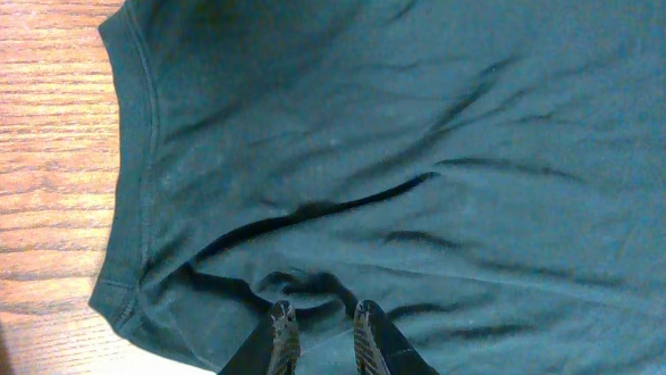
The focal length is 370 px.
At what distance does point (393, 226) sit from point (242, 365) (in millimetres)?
196

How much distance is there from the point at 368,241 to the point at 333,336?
0.219ft

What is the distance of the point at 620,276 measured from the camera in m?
0.31

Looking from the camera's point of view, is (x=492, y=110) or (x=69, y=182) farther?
(x=492, y=110)

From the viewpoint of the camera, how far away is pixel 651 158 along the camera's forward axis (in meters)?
0.31

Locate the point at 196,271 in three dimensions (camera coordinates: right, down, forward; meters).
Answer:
(-0.083, 0.050, 0.221)

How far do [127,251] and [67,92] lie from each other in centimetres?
9.5

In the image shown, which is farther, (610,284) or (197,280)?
(610,284)

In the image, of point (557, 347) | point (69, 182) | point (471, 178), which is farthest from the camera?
point (557, 347)

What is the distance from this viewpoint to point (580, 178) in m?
0.29

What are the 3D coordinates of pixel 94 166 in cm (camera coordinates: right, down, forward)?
(-13.6, -1.2, 20.7)

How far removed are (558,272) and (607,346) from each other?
8.5 centimetres

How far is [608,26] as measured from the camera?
293mm

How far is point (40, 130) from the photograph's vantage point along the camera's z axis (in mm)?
199

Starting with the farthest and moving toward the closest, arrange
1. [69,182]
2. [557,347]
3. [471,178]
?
[557,347] → [471,178] → [69,182]

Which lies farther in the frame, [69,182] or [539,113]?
[539,113]

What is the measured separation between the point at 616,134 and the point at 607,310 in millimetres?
145

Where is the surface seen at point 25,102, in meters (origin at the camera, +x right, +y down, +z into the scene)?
(-0.168, -0.046, 0.197)

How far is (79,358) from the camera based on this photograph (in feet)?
0.69

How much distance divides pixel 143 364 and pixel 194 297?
0.05 meters

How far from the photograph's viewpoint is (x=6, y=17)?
0.633 ft

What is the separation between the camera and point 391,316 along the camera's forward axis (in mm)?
255

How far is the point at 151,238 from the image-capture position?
0.21 m
